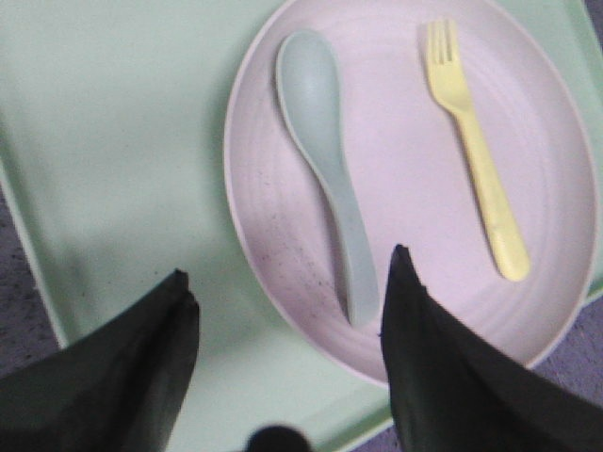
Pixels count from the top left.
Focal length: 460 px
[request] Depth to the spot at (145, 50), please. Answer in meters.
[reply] about 0.208 meters
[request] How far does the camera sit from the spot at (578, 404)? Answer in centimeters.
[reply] about 6.7 centimeters
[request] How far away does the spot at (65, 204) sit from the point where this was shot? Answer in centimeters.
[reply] about 18.8 centimeters
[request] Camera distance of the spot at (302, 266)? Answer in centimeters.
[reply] about 21.9 centimeters
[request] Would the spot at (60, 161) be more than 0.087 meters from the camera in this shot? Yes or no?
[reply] yes
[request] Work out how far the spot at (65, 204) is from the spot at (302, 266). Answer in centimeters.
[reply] about 10.5 centimeters
